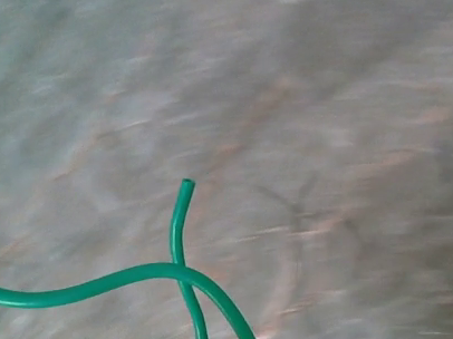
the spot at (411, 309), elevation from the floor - 0.000 m
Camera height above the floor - 0.119 m
